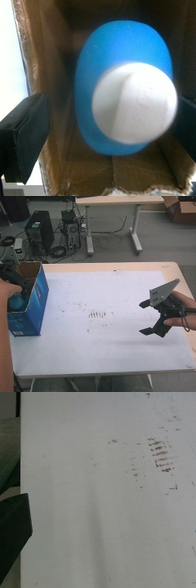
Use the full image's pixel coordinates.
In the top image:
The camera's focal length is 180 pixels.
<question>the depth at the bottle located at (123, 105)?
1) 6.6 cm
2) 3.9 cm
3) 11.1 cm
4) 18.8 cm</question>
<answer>1</answer>
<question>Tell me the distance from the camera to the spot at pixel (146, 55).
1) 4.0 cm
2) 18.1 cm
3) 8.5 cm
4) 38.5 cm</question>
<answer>3</answer>
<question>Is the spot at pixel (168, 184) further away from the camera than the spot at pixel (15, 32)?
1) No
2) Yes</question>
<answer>1</answer>
